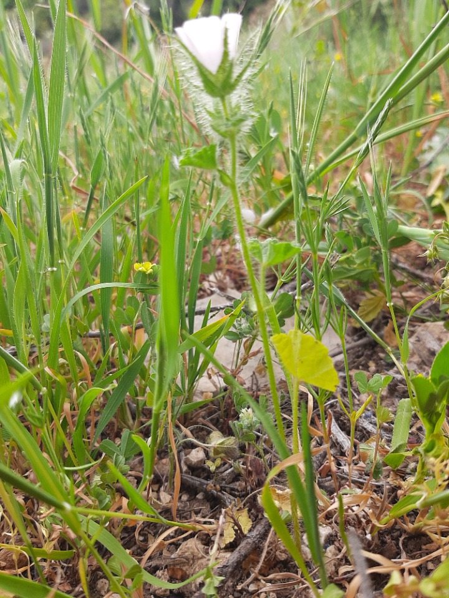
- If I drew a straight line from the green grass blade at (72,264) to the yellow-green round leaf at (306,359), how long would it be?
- 4.6 in
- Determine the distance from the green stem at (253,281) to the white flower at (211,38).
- 2.9 in
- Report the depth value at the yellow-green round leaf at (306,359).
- 8.5 in
